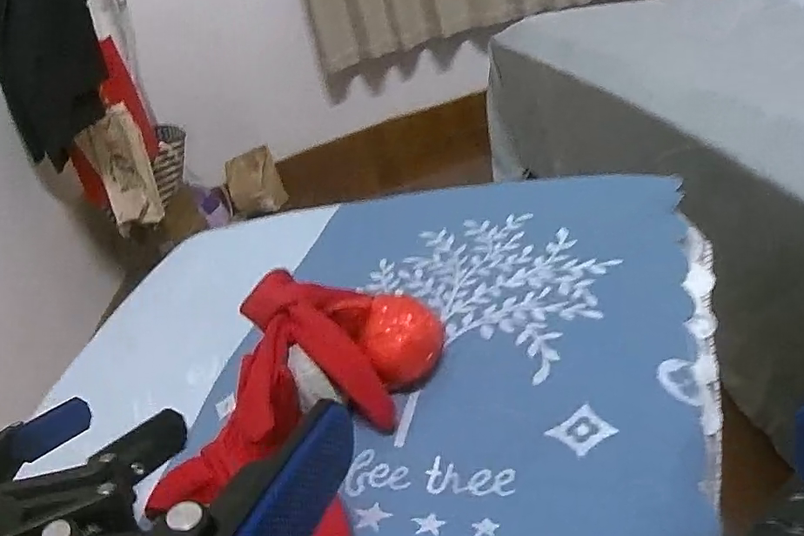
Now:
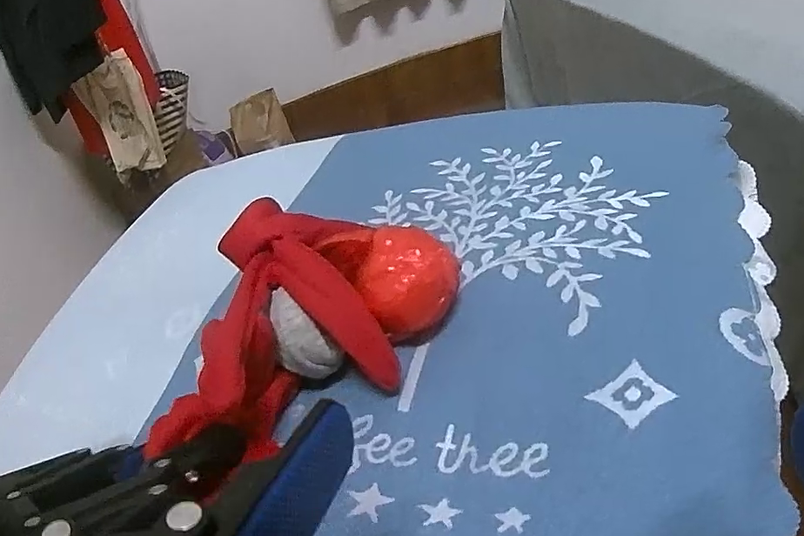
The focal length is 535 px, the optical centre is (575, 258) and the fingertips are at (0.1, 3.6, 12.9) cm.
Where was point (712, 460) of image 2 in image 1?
[648, 483]
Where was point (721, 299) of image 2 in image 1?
[662, 351]
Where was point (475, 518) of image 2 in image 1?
[456, 527]
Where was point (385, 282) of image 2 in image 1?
[382, 341]
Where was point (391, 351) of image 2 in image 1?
[389, 397]
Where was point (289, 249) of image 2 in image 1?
[302, 312]
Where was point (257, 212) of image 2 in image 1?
[273, 281]
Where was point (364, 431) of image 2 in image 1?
[367, 462]
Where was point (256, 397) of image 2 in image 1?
[280, 438]
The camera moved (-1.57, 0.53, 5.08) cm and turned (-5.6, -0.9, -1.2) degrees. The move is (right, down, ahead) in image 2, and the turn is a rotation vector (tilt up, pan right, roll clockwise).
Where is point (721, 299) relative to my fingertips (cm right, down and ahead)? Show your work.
Match in image 1: (662, 351)
Lens distortion: small
With the camera's turn undone = (662, 351) rotated by (5.6, 0.9, 1.2) degrees = (668, 300)
Shift in x = 668 - 721 = -53 px
Pixels from centre = 668 - 575 = 93 px
Depth = (focal length · move right - pixels from centre · move ahead) / shift = (535 · (-1.57) - 93 · 5.08) / (-53) = (-839.95 - 472.44) / (-53) = -1312.39 / (-53) = 24.8 cm
Right of the camera ≈ 7.0 cm
Down from the camera ≈ 2.0 cm
Offset = (right, down, depth) - fingertips = (7.0, 2.0, 24.8) - (0.1, 3.6, 12.9) = (6.9, -1.6, 11.9) cm
Would the fingertips close on that exact spot? no
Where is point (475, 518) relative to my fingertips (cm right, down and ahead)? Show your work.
Match in image 1: (456, 527)
Lens distortion: too large to triangulate
Depth ≈ 16.8 cm
Right of the camera ≈ -3.5 cm
Down from the camera ≈ 9.0 cm
Offset = (right, down, depth) - fingertips = (-3.5, 9.0, 16.8) - (0.1, 3.6, 12.9) = (-3.6, 5.4, 3.9) cm
Would the fingertips close on that exact spot? no
